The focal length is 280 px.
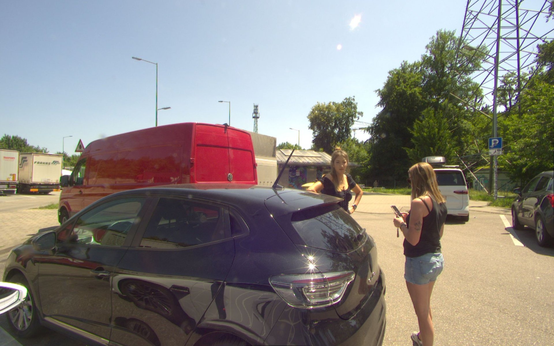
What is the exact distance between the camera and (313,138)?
212ft

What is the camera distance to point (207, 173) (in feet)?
16.8

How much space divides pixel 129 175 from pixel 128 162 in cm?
30

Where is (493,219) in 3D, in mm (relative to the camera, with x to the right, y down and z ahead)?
(8169, 1515, 10708)

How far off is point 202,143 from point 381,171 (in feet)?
175

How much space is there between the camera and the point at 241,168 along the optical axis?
583 centimetres

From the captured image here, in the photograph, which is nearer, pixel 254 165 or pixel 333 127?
pixel 254 165

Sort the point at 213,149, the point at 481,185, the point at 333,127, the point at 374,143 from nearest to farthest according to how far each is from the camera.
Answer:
the point at 213,149 → the point at 481,185 → the point at 374,143 → the point at 333,127

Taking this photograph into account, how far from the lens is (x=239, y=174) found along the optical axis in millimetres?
5784

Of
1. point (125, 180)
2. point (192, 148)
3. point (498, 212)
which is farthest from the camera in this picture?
point (498, 212)

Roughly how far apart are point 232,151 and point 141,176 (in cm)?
193

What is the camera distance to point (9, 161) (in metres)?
25.0

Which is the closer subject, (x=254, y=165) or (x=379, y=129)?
(x=254, y=165)

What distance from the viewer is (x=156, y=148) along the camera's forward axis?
5.52 m

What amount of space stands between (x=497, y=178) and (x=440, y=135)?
11.2m

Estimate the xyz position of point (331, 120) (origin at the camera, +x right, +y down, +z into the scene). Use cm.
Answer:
(1238, -1270, 6487)

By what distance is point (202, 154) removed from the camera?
506cm

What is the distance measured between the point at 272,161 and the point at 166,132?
4454 millimetres

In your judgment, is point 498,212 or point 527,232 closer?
point 527,232

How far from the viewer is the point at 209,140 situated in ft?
17.1

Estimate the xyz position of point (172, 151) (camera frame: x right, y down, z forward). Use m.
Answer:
(-1.91, -0.48, 5.19)

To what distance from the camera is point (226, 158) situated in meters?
5.49

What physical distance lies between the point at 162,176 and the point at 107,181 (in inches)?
86.9
